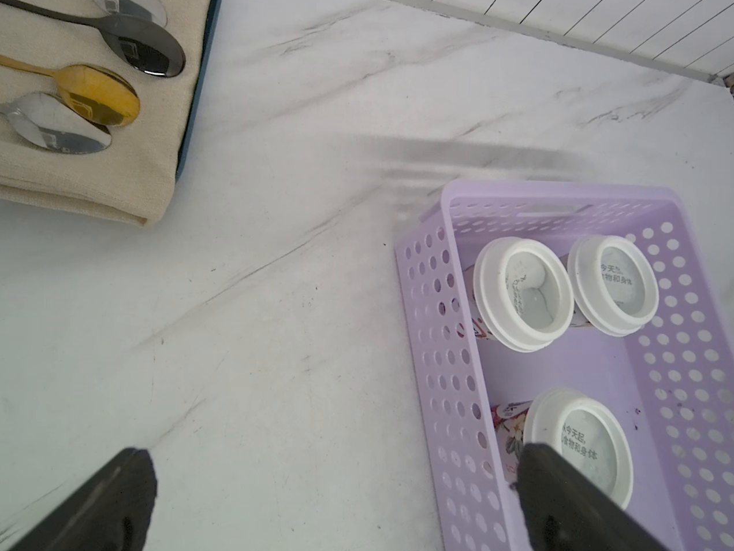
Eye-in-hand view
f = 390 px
If the gripper swept sideways toward the yogurt cup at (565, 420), which of its sides, right or left, would the gripper reach last, as seen from the camera?
Options: left | right
right
Rotate this image 180 degrees: would the yogurt cup then appear lower than the white lid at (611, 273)?
Options: no | yes
no
Which half of the photo, left or right, would you crop off to keep the white lid?
Options: left | right
left
